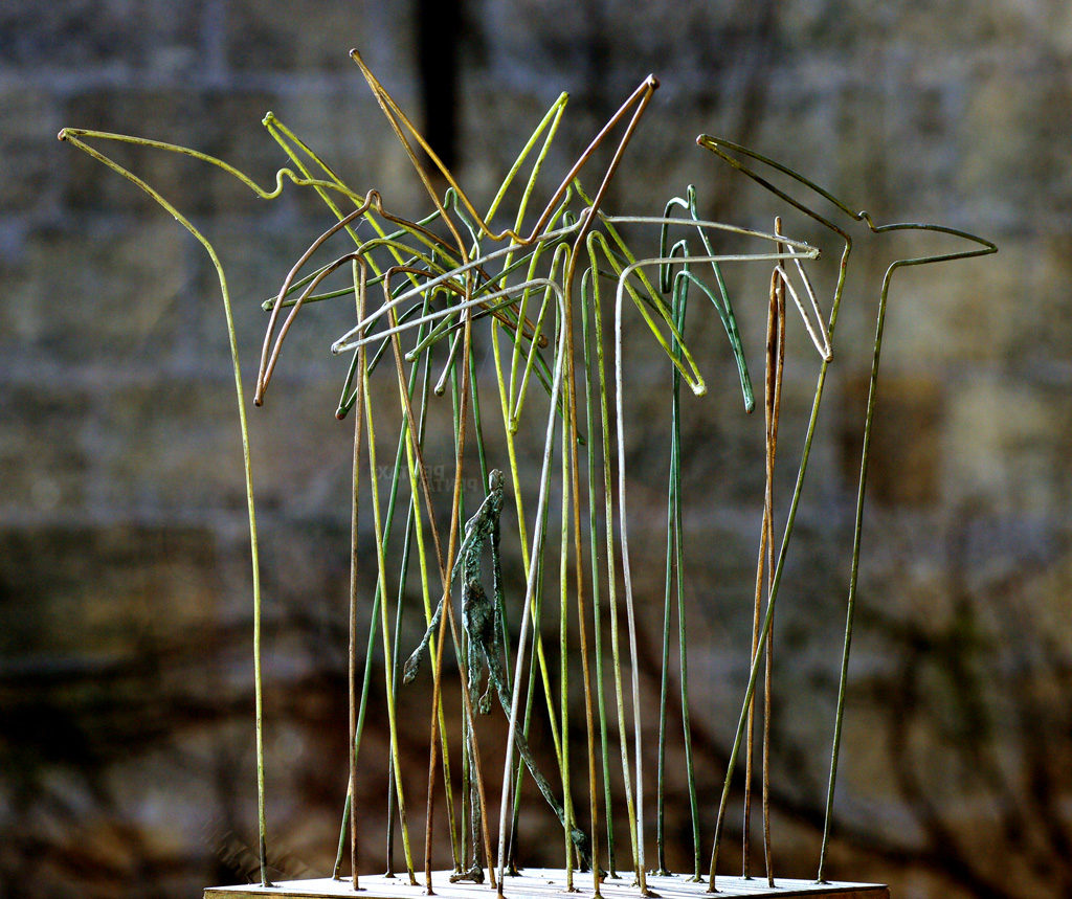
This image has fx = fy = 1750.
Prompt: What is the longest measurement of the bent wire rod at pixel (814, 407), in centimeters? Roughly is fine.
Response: 27 cm.

